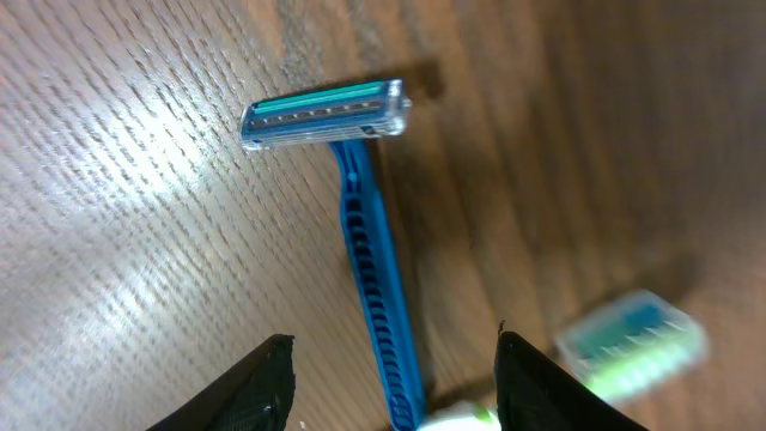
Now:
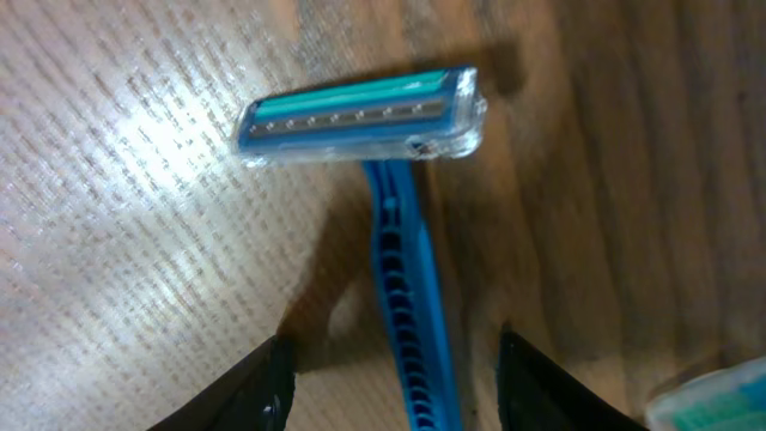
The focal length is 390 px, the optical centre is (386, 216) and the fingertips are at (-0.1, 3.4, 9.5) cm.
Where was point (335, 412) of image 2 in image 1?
[315, 353]
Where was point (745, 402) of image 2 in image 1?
[628, 328]
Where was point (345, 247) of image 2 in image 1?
[320, 214]
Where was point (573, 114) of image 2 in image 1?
[482, 112]
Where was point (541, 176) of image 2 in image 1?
[464, 157]
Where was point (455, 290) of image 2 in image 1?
[406, 248]
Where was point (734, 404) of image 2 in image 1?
[621, 329]
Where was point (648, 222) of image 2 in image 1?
[543, 190]
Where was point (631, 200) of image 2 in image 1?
[530, 174]
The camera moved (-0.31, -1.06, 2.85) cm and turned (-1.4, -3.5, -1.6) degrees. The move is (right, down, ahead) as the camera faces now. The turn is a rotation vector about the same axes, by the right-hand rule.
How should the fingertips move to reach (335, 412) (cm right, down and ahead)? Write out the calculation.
Match in image 1: (315, 353)
Lens distortion: small
Without the rotation = (315, 353) rotated by (1.4, 3.5, 1.6) degrees = (336, 339)
Parallax in y = 339 - 412 = -73 px
Pixels from centre = 339 - 216 = 123 px
Depth = (focal length * move down - pixels from centre * move ahead) / parallax = (390 * (-1.06) - 123 * 2.85) / (-73) = (-413.4 - 350.55) / (-73) = -763.95 / (-73) = 10.5 cm
Right of the camera = (x - centre x) * depth / focal length = (335 - 386) * 10.5 / 390 = -1.4 cm
Down from the camera = (y - centre y) * depth / focal length = (412 - 216) * 10.5 / 390 = 5.3 cm
Offset = (right, down, depth) - fingertips = (-1.4, 5.3, 10.5) - (-0.1, 3.4, 9.5) = (-1.3, 1.9, 1.0) cm
Between the fingers? no
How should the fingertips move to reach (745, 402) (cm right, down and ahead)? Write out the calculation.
Match in image 1: (628, 328)
Lens distortion: small
Without the rotation = (628, 328) rotated by (1.4, 3.5, 1.6) degrees = (657, 329)
Parallax in x = 657 - 745 = -88 px
Pixels from centre = 657 - 386 = 271 px
Depth = (focal length * move right - pixels from centre * move ahead) / parallax = (390 * (-0.31) - 271 * 2.85) / (-88) = (-120.9 - 772.35) / (-88) = -893.25 / (-88) = 10.2 cm
Right of the camera = (x - centre x) * depth / focal length = (745 - 386) * 10.2 / 390 = 9.4 cm
Down from the camera = (y - centre y) * depth / focal length = (402 - 216) * 10.2 / 390 = 4.9 cm
Offset = (right, down, depth) - fingertips = (9.4, 4.9, 10.2) - (-0.1, 3.4, 9.5) = (9.5, 1.5, 0.7) cm
Between the fingers? no
